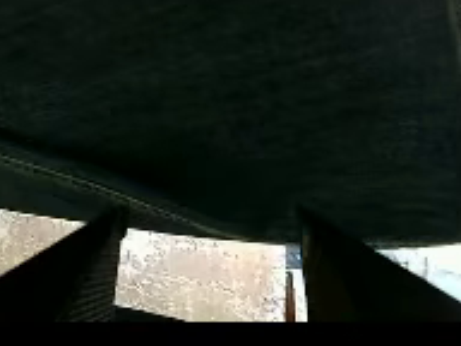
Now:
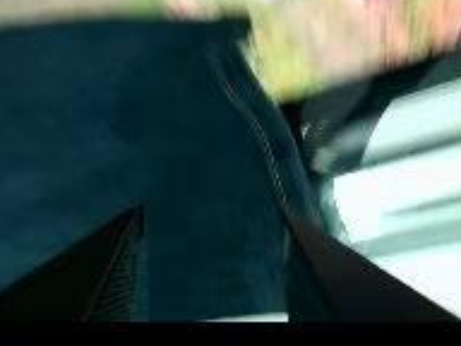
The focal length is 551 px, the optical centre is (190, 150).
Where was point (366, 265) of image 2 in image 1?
on the gripper
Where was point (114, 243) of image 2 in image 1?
on the gripper
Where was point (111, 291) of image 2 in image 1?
on the gripper
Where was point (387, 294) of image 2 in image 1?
on the gripper
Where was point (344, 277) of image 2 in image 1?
on the gripper
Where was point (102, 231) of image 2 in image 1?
on the gripper
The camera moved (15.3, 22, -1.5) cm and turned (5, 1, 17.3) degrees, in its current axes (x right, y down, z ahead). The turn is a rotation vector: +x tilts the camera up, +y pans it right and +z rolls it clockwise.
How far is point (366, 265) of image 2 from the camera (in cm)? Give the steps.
Match in image 1: it moves with the camera, so can't triangulate
Depth ≈ 12.4 cm
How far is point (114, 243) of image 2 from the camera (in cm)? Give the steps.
Match in image 1: it moves with the camera, so can't triangulate
Depth ≈ 13.5 cm
